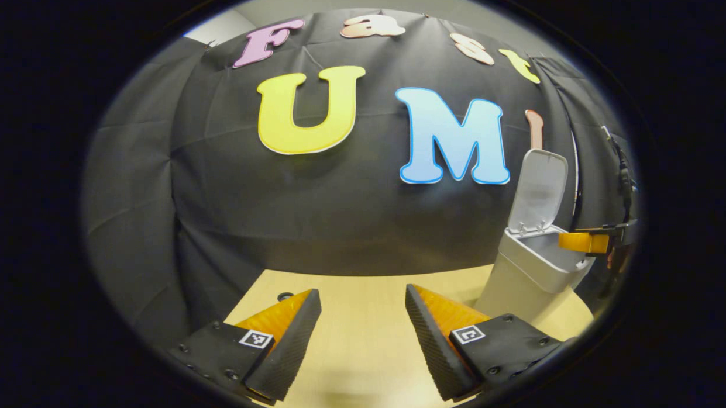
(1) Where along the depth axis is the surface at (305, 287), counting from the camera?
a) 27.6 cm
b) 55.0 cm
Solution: b) 55.0 cm
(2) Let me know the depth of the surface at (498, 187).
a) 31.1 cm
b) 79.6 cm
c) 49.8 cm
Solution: c) 49.8 cm
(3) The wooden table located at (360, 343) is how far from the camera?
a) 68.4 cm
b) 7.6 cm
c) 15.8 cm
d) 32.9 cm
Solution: d) 32.9 cm
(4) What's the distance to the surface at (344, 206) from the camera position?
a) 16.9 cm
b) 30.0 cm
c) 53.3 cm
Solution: c) 53.3 cm
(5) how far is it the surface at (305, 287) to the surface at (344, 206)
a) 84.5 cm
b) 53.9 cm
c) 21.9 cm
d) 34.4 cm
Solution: d) 34.4 cm
